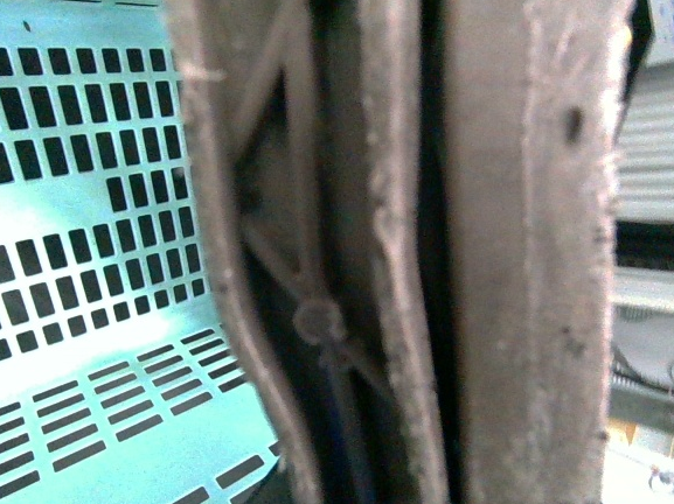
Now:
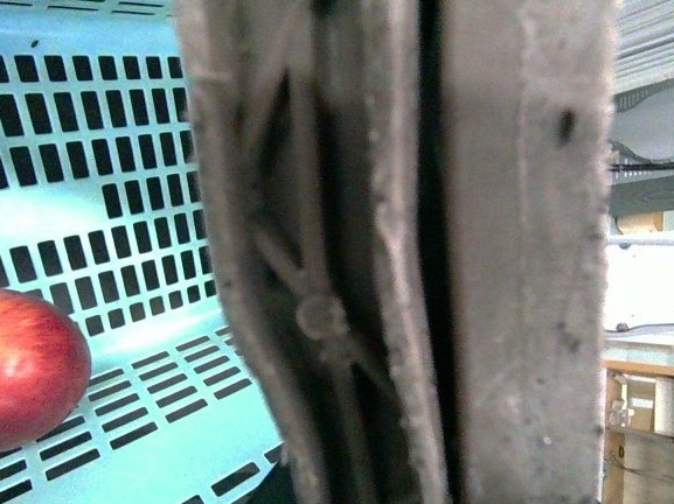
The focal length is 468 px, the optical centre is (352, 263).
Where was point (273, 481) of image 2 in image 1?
on the gripper
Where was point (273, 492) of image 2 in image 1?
on the gripper
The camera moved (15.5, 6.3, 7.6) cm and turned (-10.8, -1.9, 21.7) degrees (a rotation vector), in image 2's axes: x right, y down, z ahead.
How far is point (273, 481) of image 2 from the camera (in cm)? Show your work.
Match in image 1: it moves with the camera, so can't triangulate
Depth ~ 6.4 cm
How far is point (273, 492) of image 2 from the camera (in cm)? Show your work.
Match in image 1: it moves with the camera, so can't triangulate
Depth ~ 6.2 cm
